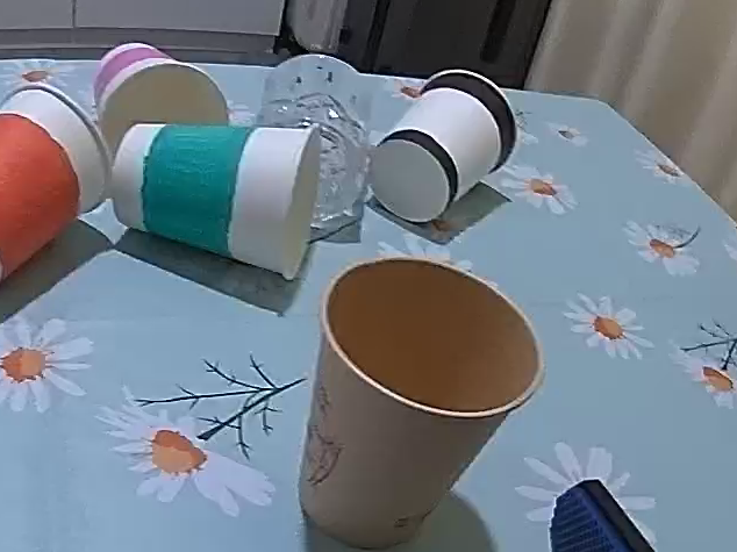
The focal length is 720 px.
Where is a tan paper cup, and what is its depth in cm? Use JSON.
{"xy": [410, 404], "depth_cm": 18.9}
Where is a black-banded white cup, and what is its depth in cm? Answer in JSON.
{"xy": [445, 149], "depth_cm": 39.5}
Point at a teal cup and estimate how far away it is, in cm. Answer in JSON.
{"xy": [219, 195], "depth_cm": 32.7}
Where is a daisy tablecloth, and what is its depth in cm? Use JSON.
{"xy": [33, 503], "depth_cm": 24.0}
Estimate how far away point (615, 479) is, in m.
0.290
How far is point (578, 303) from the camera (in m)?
0.390
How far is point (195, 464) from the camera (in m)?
0.266
